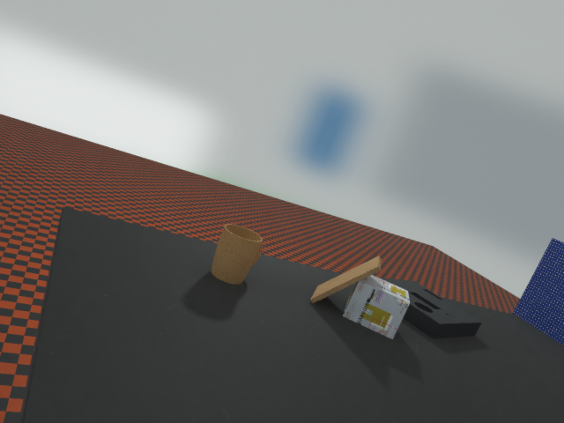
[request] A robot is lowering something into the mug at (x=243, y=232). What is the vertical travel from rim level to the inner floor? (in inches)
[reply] about 3.4 in
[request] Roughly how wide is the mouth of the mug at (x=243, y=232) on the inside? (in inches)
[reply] about 2.8 in
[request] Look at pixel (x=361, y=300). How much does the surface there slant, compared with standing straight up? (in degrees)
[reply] about 0°
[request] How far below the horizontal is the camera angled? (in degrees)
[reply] about 11°
